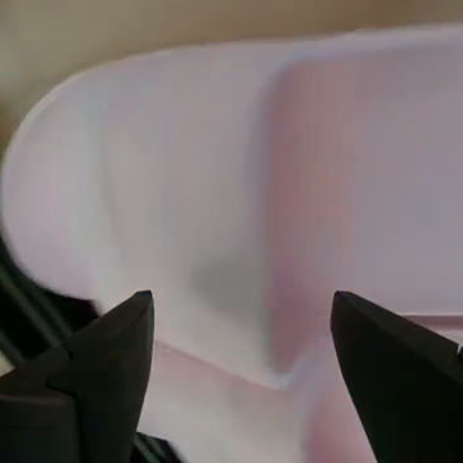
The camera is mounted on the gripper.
Compute the lateral displacement of the pink slide seen at [335, 121] from the center of the fingertips. Use a full sentence.
Answer:
Seen from the wrist camera, the pink slide seen at [335, 121] is offset from the fingertips by 3.2 centimetres to the right.
If the hand keeps moving straight where it points, how far until the fingertips are level with the pink slide seen at [335, 121]? Use a full sentence.
Answer:
Looking down the gripper's axis, the fingertips are behind the pink slide seen at [335, 121] by 3.3 centimetres.
